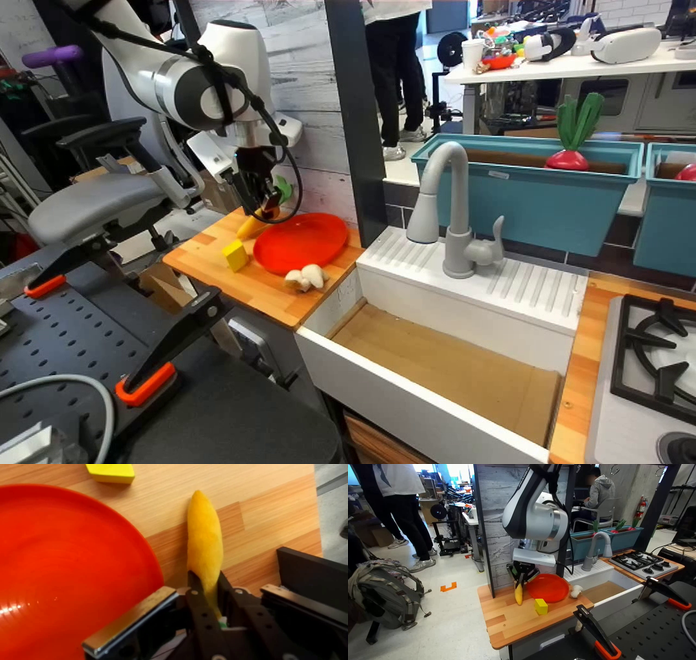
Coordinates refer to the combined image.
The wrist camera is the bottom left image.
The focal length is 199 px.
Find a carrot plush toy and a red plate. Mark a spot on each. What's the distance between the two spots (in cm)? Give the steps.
Carrot plush toy: pixel (205, 534), depth ≈ 15.3 cm
Red plate: pixel (67, 559), depth ≈ 16.6 cm
Difference in the image plane ≈ 11.4 cm
Depth difference = 16.6 - 15.3 = 1.3 cm
Distance = sqrt(difference in the image plane^2 + depth difference^2) = sqrt(11.4^2 + 1.3^2) = 11.5 cm
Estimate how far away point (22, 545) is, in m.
0.156
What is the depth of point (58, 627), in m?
0.179
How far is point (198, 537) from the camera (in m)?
0.154
